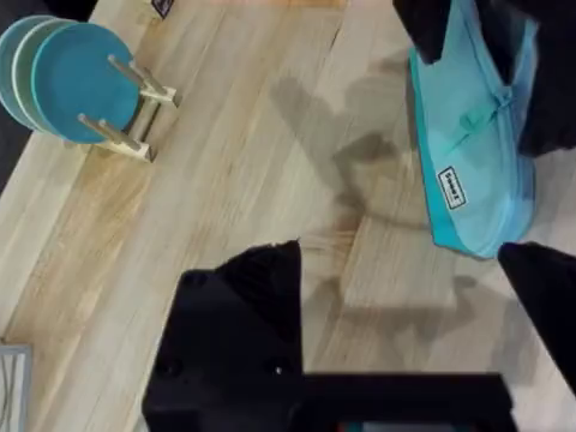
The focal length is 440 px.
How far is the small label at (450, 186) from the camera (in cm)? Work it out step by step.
Actual size ≈ 3.2 cm
Edges: (444, 169), (458, 206)
Size in pixels = √((458 - 444)² + (206 - 169)²) = 40 px
Distance from the camera = focal length × actual size / size in pixels = 440 × 3.2 / 40 = 35.2 cm
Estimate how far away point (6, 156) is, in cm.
132.7
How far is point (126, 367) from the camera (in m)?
0.420
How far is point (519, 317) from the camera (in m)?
0.358
